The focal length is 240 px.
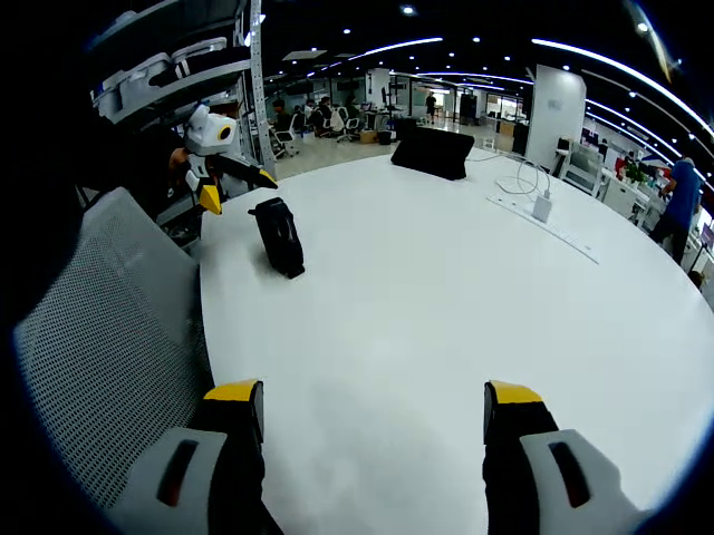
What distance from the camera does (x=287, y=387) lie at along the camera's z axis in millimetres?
184

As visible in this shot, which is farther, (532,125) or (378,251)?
(532,125)

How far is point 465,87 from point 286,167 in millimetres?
5296

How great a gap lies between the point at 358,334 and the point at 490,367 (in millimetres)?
132

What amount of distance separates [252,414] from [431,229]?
352 mm

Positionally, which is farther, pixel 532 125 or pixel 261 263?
pixel 532 125

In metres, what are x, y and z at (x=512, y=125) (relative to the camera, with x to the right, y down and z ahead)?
(3.562, -3.611, 4.101)

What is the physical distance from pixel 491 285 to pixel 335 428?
23.6cm

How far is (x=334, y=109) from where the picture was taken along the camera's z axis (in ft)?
13.498

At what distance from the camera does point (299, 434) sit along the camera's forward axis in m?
0.152

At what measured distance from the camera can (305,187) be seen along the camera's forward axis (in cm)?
54.5

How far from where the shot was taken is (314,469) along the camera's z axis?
0.129 metres

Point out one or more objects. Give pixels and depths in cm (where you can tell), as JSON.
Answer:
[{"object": "mesh chair", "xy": [102, 336]}, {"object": "tape measure", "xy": [280, 236], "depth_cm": 27.9}]

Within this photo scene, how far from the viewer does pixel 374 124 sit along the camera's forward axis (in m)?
4.385

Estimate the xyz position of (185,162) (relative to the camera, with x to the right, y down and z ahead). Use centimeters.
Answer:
(-27.1, -16.8, 25.0)

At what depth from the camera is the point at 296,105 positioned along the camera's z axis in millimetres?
4310

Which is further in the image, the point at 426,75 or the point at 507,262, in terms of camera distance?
the point at 426,75

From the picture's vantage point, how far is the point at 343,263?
31.0 cm
